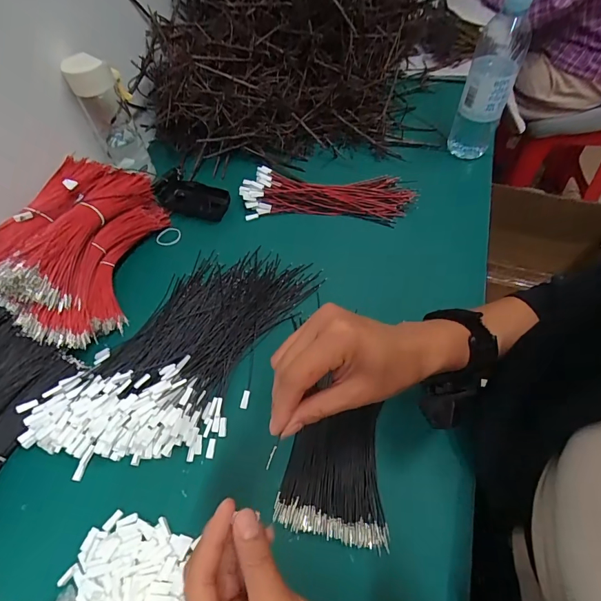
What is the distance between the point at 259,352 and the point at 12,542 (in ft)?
0.98

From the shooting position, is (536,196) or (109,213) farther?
(536,196)

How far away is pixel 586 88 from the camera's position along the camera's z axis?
1.18m

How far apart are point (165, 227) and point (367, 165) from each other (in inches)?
13.54

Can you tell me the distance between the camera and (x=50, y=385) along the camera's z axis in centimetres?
42.8

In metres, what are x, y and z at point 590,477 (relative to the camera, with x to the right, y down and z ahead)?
(0.193, 0.119, 0.261)

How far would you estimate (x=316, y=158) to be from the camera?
0.67m

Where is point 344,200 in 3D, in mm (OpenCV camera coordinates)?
(68, -152, 598)

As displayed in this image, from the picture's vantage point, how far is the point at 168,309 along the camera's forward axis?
504 millimetres

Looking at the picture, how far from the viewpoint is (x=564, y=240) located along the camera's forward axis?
1.27 m

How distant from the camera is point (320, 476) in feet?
1.24

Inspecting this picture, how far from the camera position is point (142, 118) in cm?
70.0

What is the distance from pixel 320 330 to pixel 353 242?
350 mm

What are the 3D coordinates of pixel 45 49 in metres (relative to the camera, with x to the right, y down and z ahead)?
(-0.323, -0.318, 0.496)

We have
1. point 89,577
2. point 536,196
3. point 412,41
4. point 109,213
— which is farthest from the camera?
point 536,196

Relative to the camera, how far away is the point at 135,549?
13.79 inches

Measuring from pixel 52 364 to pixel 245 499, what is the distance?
0.26 m

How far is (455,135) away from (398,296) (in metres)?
0.29

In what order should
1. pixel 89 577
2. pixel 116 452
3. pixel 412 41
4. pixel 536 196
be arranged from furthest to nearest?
pixel 536 196 → pixel 412 41 → pixel 116 452 → pixel 89 577

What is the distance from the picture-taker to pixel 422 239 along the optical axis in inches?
23.20

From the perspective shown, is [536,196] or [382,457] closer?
[382,457]

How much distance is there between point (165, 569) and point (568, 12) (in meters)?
1.39
